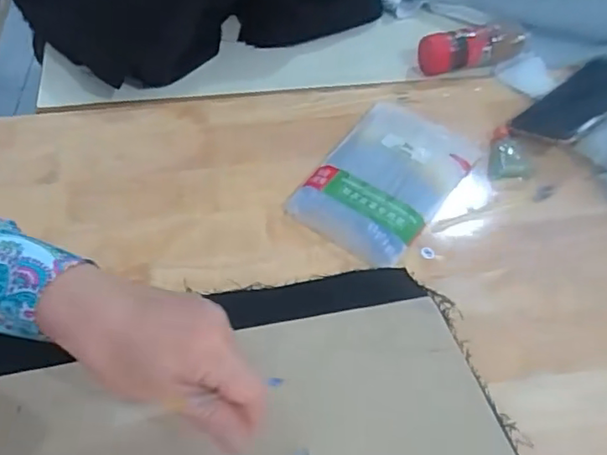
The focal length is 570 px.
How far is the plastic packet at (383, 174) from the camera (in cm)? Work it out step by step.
Opposite edges: (435, 123), (336, 244)
Real size ~ 14.5 cm
Size in pixels = sqrt((435 - 336)**2 + (244 - 123)**2) = 156 px
Depth = focal length * real size / size in pixels = 570 * 14.5 / 156 = 53.0 cm
